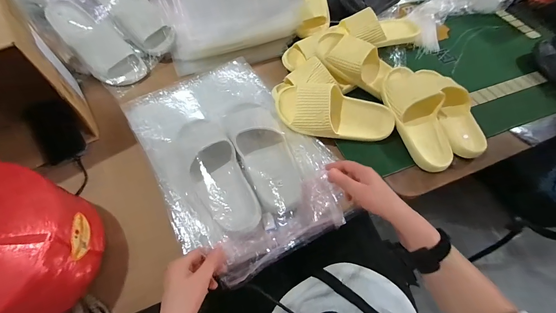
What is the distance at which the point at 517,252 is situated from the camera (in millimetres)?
1152

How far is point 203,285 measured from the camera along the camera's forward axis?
14.56 inches

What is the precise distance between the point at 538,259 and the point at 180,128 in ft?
5.196

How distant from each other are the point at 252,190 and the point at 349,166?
184mm

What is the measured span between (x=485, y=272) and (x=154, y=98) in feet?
5.207

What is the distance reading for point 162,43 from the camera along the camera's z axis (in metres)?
0.715

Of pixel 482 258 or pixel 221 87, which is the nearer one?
pixel 221 87

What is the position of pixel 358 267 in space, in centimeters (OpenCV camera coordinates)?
(16.8, 23.1, 53.3)

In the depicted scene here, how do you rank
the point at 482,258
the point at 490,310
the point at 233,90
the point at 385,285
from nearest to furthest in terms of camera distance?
1. the point at 490,310
2. the point at 385,285
3. the point at 233,90
4. the point at 482,258

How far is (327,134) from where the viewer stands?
54.8 cm

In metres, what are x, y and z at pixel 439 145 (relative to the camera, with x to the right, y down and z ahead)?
(0.347, -0.024, 0.549)

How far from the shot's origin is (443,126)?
564mm

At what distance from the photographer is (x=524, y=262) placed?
1146mm

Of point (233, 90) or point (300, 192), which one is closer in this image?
point (300, 192)

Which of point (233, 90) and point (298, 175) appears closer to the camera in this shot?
point (298, 175)

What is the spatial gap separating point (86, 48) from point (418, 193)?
831 millimetres

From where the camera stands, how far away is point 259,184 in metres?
0.492

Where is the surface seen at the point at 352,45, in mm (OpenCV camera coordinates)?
(175, -260, 598)

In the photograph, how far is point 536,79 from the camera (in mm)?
723

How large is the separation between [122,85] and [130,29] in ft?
0.539

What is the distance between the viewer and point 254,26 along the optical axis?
0.735m

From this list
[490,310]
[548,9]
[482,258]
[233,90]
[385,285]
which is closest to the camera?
[490,310]

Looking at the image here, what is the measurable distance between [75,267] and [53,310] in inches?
2.87
